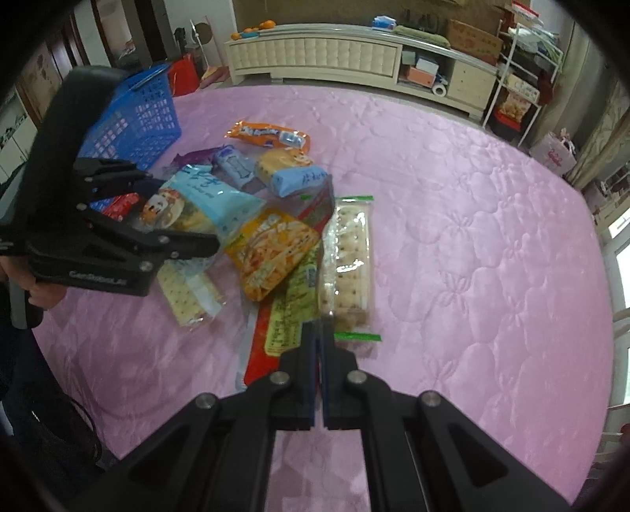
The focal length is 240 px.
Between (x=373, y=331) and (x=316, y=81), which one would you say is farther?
(x=316, y=81)

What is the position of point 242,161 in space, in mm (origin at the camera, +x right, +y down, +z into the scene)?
(-82, -117, 241)

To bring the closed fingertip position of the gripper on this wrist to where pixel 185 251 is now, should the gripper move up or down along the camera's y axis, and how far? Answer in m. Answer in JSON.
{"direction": "up", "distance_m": 0.046}

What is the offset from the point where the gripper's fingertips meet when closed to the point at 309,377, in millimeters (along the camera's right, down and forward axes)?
(-4, 4, -47)

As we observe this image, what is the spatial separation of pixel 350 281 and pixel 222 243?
10.3 cm

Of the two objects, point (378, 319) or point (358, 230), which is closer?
point (378, 319)

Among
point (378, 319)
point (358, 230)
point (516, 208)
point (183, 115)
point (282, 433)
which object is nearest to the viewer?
point (282, 433)

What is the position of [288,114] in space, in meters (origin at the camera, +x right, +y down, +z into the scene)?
(-0.043, -0.229, 0.309)

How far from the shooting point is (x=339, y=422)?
0.219 ft

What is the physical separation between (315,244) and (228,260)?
3.47 inches

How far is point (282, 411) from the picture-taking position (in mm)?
68

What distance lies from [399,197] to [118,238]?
0.241 m

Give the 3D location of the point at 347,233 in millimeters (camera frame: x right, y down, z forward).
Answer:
(26, -28, 202)

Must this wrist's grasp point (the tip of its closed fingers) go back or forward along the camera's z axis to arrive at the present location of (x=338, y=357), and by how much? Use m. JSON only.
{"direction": "back", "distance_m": 0.035}

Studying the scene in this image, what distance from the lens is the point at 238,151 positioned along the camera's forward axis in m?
0.251

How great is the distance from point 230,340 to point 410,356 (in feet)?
0.460

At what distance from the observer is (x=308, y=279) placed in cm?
15.6

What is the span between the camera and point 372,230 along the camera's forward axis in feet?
0.695

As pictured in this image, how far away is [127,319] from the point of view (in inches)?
7.08

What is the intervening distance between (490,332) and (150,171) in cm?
45.7

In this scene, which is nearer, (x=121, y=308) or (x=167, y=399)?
(x=167, y=399)

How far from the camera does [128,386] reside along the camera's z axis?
15.2 centimetres

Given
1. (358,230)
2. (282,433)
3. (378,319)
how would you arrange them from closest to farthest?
(282,433) → (378,319) → (358,230)

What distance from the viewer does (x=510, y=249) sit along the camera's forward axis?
0.657 ft

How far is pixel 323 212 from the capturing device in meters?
0.183

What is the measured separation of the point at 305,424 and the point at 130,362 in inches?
7.81

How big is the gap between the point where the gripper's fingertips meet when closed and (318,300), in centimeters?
2.4
